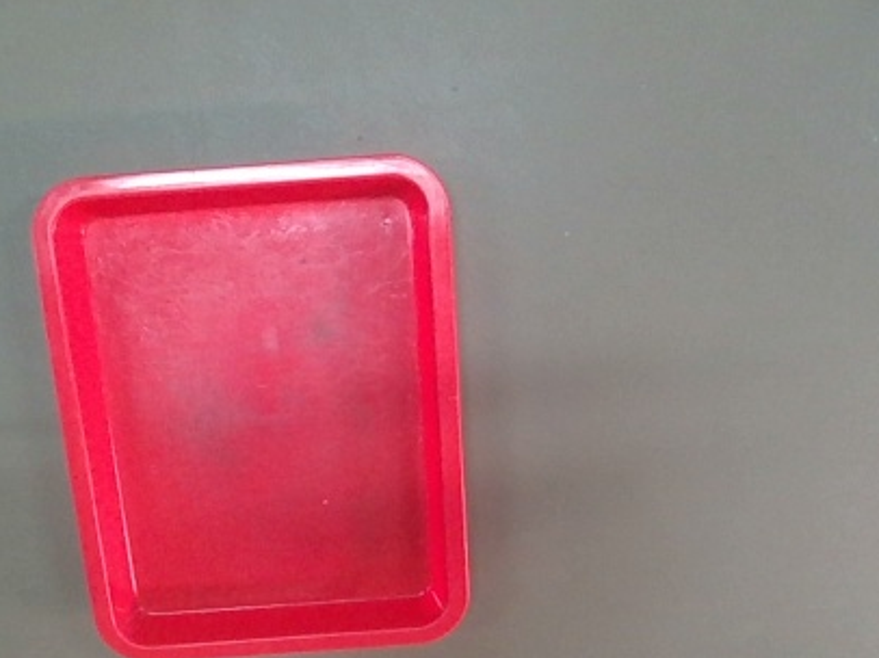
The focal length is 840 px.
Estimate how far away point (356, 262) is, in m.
0.559
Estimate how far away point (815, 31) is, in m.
0.529
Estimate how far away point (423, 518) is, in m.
0.602
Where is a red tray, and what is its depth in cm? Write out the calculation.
Location: (267, 412)
Edges: (238, 167), (271, 655)
Apparent size = sqrt((271 - 238)^2 + (655 - 167)^2) = 489 px
True size: about 33.3 cm
Distance = focal length * true size / apparent size = 840 * 33.3 / 489 = 57.2 cm
